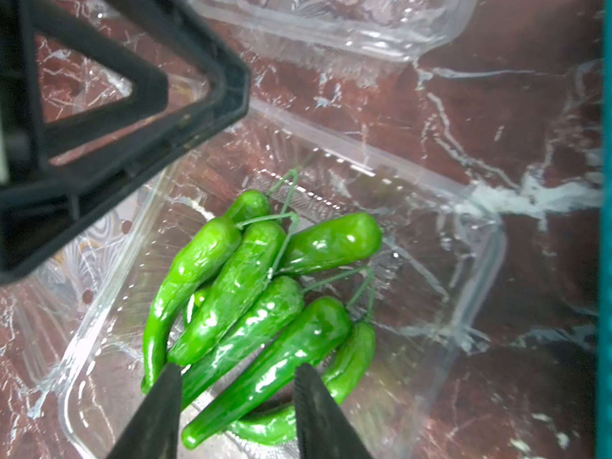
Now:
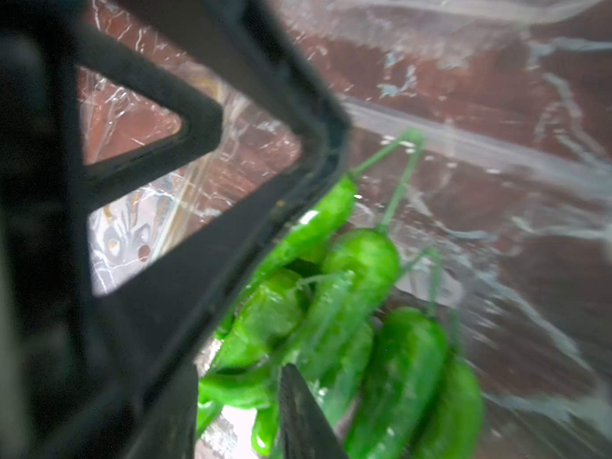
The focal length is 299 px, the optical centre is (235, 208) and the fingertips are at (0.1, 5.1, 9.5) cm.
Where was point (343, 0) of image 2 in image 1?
[283, 36]
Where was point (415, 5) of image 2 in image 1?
[329, 44]
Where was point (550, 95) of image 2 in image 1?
[431, 109]
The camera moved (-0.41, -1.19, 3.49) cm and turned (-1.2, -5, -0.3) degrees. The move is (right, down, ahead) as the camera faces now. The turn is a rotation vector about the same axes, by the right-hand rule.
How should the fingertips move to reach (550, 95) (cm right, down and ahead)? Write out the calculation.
Match in image 1: (431, 109)
Lens distortion: small
With the camera's turn undone = (431, 109) rotated by (1.2, 5, 0.3) degrees = (473, 96)
Shift in x = 473 - 550 = -77 px
Pixels from centre = 473 - 235 = 238 px
Depth = (focal length × move right - pixels from centre × move ahead) / shift = (299 × (-0.41) - 238 × 3.49) / (-77) = (-122.59 - 830.62) / (-77) = -953.21 / (-77) = 12.4 cm
Right of the camera ≈ 13.1 cm
Down from the camera ≈ -4.4 cm
From the fingertips = (right, down, depth) - fingertips = (13.1, -4.4, 12.4) - (0.1, 5.1, 9.5) = (13.0, -9.5, 2.9) cm
Between the fingers? no
